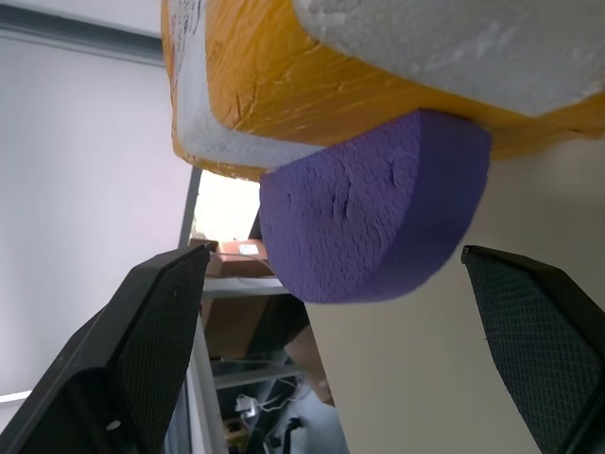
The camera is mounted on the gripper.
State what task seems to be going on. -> A gripper seems to be reaching for or handling a purple half-round block near a larger wrapped object.
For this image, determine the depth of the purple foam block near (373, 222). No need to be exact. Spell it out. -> nine centimetres
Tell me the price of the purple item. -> The photo can't show its price.
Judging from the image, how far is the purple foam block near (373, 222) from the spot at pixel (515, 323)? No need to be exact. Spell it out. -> four centimetres
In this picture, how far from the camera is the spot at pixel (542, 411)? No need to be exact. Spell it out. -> seven centimetres
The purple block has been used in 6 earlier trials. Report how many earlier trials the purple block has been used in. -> 6 trials
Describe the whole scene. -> Two dark gripper fingers with textured inner faces frame a purple half-round block that sits against a large orange-yellow and whitish object with a wrinkled surface. A plain pale surface lies behind the block. In the background there are a light wall, metal framing, brown boxes and some cables.
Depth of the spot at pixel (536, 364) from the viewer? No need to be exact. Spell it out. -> seven centimetres
